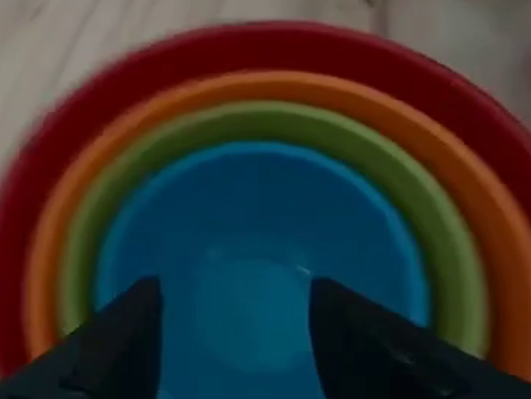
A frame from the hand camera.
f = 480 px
Can you tell how far the spot at pixel [439, 355] is from the camera? Tell me briefly.
About 73 millimetres.
What's the depth to the blue bowl seen at [260, 289]? Tell me briefly.
Roughly 274 millimetres.
Tell me how far it is between the spot at pixel [439, 355] and the blue bowl seen at [260, 289]. Tell me briefly.
approx 205 millimetres
How far away from the viewer does the spot at pixel [445, 18] sit? Tell me briefly.
Somewhere near 455 millimetres.
What distance is the spot at pixel [457, 230] from the camera at? Tell me briefly.
236 millimetres, roughly.
dist the spot at pixel [51, 138] to the spot at pixel [45, 53]? Tell me briefly.
Roughly 212 millimetres in a straight line.
